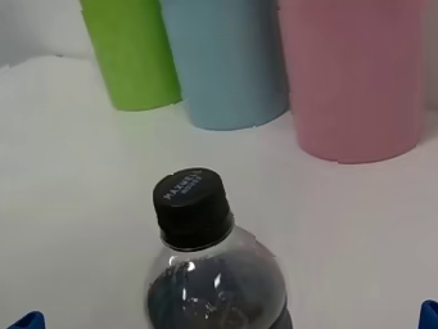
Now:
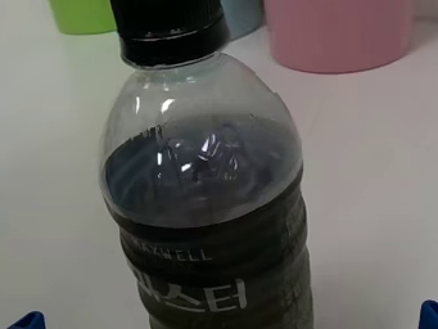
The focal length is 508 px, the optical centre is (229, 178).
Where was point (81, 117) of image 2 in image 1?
[129, 198]
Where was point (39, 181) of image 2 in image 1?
[93, 259]
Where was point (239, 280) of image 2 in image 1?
out of view
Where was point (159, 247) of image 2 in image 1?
out of view
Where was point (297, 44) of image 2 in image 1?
[318, 137]
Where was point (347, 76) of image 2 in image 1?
[362, 166]
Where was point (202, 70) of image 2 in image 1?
[213, 249]
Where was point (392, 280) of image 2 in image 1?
out of view
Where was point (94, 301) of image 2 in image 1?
out of view
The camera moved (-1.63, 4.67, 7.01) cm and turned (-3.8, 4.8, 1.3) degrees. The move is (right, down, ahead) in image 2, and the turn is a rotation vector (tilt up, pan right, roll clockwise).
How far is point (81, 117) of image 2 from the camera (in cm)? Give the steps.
Match in image 1: (129, 198)
Lens distortion: small
Without the rotation = (129, 198) rotated by (3.8, -4.8, -1.3) degrees = (84, 167)
Parallax in y = 167 - 117 = 50 px
Pixels from centre = 167 - 178 = -11 px
Depth = (focal length × move down - pixels from centre × move ahead) / parallax = (508 × 4.67 - (-11) × 7.01) / 50 = (2372.36 - (-77.11)) / 50 = 2449.47 / 50 = 49.0 cm
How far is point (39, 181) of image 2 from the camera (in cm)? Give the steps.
Match in image 1: (93, 259)
Lens distortion: small
Without the rotation = (93, 259) rotated by (3.8, -4.8, -1.3) degrees = (49, 230)
Parallax in y = 230 - 181 = 49 px
Pixels from centre = 230 - 178 = 52 px
Depth = (focal length × move down - pixels from centre × move ahead) / parallax = (508 × 4.67 - 52 × 7.01) / 49 = (2372.36 - 364.52) / 49 = 2007.84 / 49 = 41.0 cm
